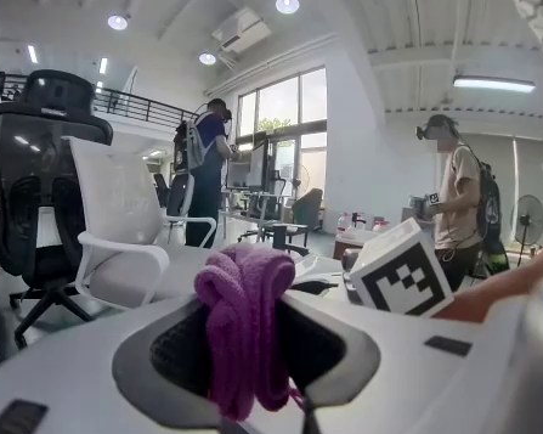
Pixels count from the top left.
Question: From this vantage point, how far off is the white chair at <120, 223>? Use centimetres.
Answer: Roughly 55.4 centimetres.

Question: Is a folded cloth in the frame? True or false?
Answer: True.

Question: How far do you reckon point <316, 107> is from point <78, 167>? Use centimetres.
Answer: Roughly 508.5 centimetres.

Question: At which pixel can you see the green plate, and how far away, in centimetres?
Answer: No green plate in view.

